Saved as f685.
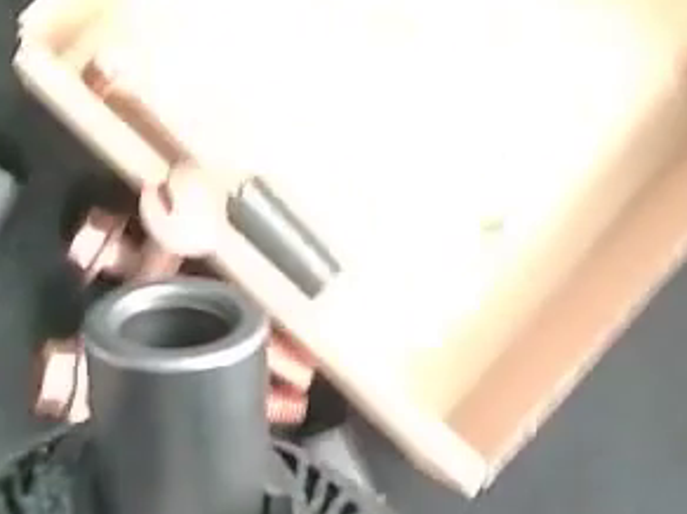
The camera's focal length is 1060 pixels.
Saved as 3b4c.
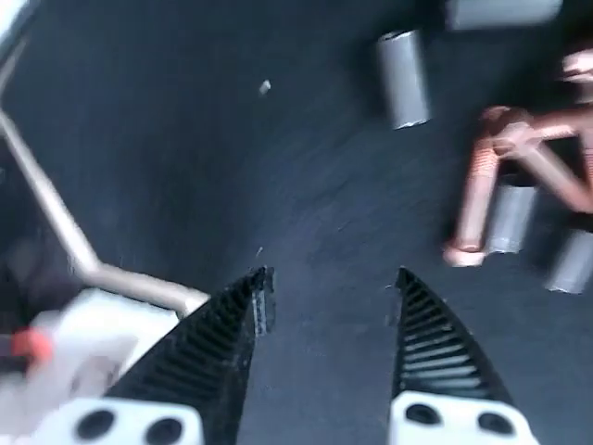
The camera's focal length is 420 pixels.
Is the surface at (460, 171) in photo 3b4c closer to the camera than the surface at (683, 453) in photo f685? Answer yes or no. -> yes
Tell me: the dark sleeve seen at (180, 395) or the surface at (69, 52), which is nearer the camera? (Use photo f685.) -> the dark sleeve seen at (180, 395)
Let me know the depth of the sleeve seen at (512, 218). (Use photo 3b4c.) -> around 0.197 meters
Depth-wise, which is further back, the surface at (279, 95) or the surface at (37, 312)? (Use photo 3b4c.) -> the surface at (37, 312)
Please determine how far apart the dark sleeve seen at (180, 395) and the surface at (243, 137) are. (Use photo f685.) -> around 0.187 meters
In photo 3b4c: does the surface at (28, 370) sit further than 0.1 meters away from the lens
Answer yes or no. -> yes
